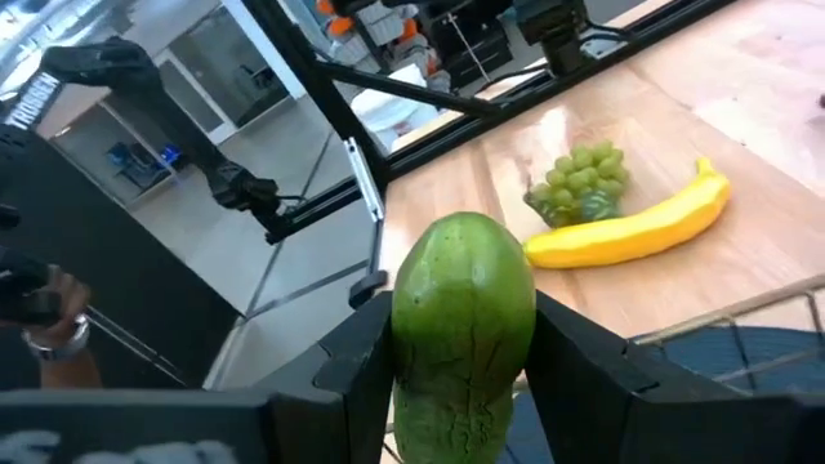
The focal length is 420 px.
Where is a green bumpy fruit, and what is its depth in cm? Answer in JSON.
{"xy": [465, 289], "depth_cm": 7.6}
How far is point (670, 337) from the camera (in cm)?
29.4
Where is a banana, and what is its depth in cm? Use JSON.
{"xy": [614, 240], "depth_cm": 35.3}
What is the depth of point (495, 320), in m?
0.08
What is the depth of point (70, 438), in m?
0.04
